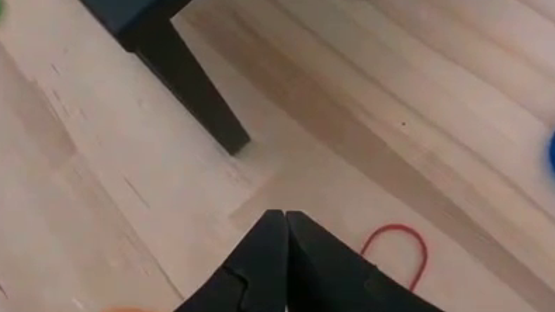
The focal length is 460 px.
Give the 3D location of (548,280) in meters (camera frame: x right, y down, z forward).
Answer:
(0.126, 0.058, 0.219)

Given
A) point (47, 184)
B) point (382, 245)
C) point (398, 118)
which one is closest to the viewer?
point (382, 245)

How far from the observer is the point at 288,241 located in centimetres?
8.7

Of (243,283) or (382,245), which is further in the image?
(382,245)

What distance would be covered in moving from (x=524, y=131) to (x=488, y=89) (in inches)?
1.16

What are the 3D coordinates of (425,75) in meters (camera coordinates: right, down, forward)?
(0.083, -0.046, 0.264)

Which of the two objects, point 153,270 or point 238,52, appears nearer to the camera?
point 153,270

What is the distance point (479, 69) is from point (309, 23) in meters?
0.103

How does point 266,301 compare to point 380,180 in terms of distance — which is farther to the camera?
point 380,180

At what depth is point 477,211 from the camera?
0.234 metres

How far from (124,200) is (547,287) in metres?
0.226

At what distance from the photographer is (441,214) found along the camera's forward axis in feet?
0.776

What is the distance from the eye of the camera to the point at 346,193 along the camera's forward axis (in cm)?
24.8

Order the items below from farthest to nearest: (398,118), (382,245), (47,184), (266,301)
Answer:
(47,184) > (398,118) > (382,245) > (266,301)

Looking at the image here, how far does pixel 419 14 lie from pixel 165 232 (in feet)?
0.651

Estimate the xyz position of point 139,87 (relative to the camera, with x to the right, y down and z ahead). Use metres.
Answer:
(-0.091, -0.045, 0.295)

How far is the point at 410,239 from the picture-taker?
0.235 metres

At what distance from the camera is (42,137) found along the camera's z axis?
0.295 meters

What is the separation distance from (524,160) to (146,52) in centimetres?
19.4

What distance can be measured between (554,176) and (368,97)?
10.1cm

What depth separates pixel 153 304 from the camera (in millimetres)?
246

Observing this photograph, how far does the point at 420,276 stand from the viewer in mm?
228

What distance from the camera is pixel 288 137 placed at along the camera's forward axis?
0.265 meters
